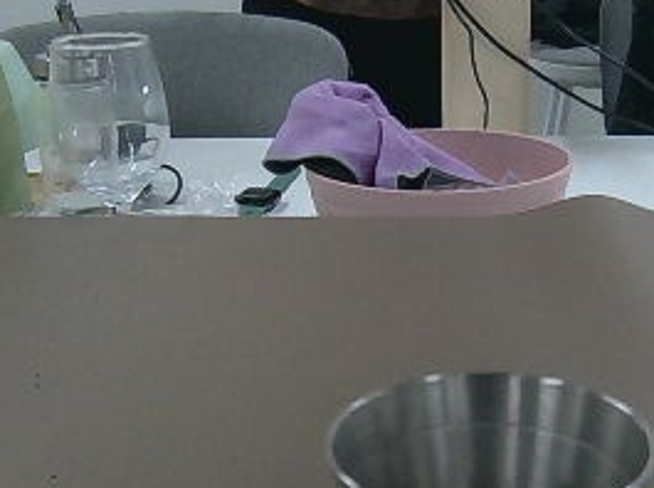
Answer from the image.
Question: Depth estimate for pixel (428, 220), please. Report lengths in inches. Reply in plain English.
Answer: Pixel (428, 220) is at a depth of 26.4 in.

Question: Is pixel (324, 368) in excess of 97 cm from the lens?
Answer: no

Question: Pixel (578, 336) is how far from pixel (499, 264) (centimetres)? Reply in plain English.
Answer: The distance of pixel (499, 264) from pixel (578, 336) is about 10.4 cm.

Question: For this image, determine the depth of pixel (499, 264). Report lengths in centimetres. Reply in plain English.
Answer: The depth of pixel (499, 264) is 59.4 cm.

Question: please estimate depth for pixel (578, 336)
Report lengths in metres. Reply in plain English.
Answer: In camera coordinates, pixel (578, 336) has a depth of 0.497 m.

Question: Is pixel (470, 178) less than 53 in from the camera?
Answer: yes

